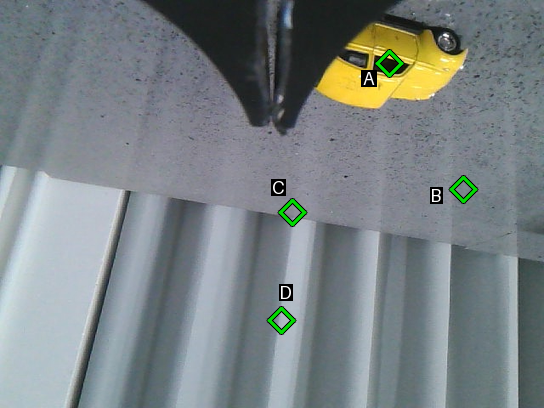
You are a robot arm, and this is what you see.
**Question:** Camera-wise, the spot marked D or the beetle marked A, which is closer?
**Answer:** The beetle marked A

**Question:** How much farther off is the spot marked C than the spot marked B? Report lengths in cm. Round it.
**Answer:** 19 cm

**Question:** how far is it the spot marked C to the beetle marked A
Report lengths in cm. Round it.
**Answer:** 42 cm

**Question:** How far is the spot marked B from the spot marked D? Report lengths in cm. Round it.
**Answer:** 31 cm

